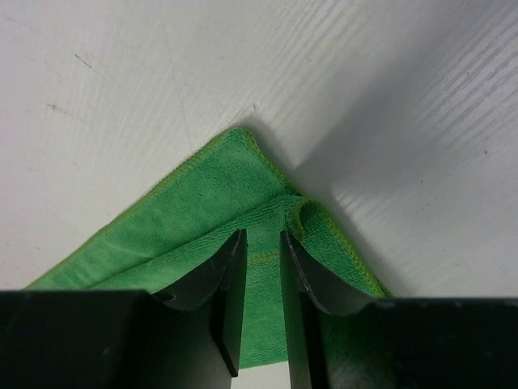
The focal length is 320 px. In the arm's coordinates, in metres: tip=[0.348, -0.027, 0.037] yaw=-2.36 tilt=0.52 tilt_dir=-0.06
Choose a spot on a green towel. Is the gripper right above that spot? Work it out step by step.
Green towel: pixel (227, 190)
Spot straight below the gripper: (277, 215)
Offset right in the picture: about -0.029 m
Offset up in the picture: about 0.009 m
Picture right, in the arm's axes = (cos(yaw), sin(yaw)) = (cos(-2.36), sin(-2.36)) = (-0.710, -0.704)
Picture up, in the arm's axes = (-sin(yaw), cos(yaw)) = (0.704, -0.710)
Move = offset right * picture right + offset up * picture up = -0.029 * (-0.710, -0.704) + 0.009 * (0.704, -0.710) = (0.027, 0.014) m
New position = tip + move = (0.348, -0.027) + (0.027, 0.014) = (0.375, -0.013) m
Distance to move = sqrt(0.027^2 + 0.014^2) = 0.030 m
Lined up (within 0.02 m)? 0.030 >= 0.02, so no
